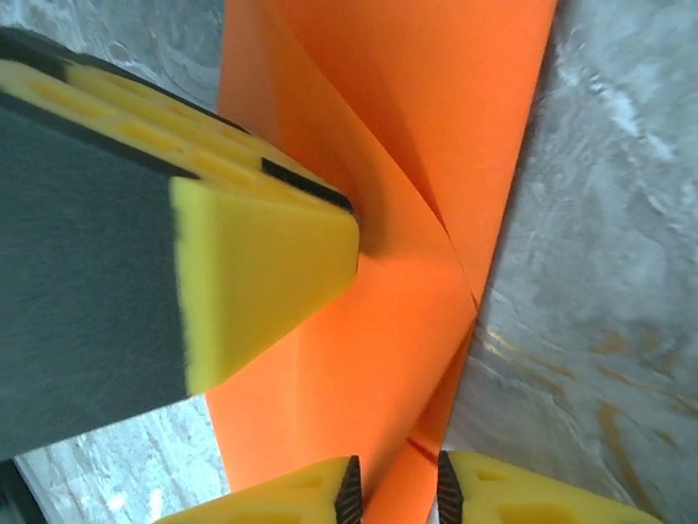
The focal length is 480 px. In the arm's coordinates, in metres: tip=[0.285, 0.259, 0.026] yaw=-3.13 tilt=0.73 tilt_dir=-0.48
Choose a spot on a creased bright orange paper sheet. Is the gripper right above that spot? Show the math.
Creased bright orange paper sheet: pixel (399, 98)
Where the gripper would land: (438, 451)
Offset right in the picture: about -0.006 m
Offset up in the picture: about 0.073 m
Picture right, in the arm's axes = (cos(yaw), sin(yaw)) = (cos(-3.13), sin(-3.13)) = (-1.000, -0.012)
Picture up, in the arm's axes = (-sin(yaw), cos(yaw)) = (0.012, -1.000)
Move = offset right * picture right + offset up * picture up = -0.006 * (-1.000, -0.012) + 0.073 * (0.012, -1.000) = (0.007, -0.073) m
Goal = tip + move = (0.285, 0.259) + (0.007, -0.073) = (0.292, 0.186) m
Length of the move = sqrt(0.007^2 + (-0.073)^2) = 0.073 m
Lined up (within 0.02 m)? 0.073 >= 0.02, so no
